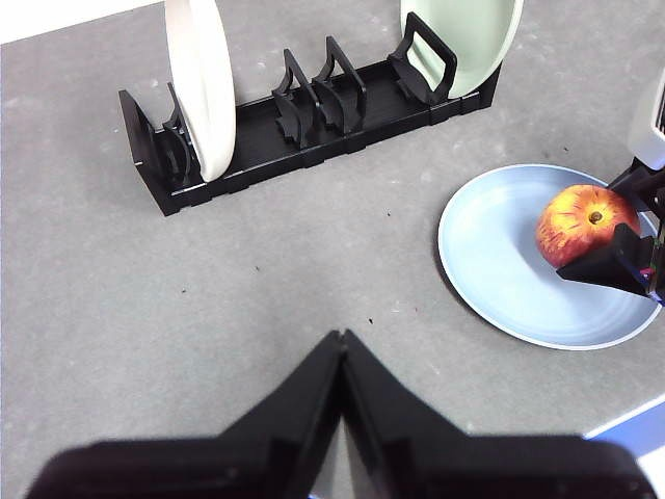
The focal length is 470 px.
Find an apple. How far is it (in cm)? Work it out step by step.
Pixel: (578, 222)
Edge pixels: (569, 187), (595, 249)
Size in the image = sqrt((595 - 569)**2 + (249 - 187)**2) = 67 px
Physical size ~ 5.7 cm
Distance = focal length * physical size / size in the image = 470 * 5.7 / 67 = 40.0 cm
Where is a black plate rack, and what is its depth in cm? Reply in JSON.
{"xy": [319, 120], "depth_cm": 51.5}
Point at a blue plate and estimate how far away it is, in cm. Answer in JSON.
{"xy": [495, 265], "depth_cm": 44.4}
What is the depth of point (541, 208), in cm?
47.5
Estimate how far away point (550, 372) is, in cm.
39.1
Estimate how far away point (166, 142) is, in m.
0.544
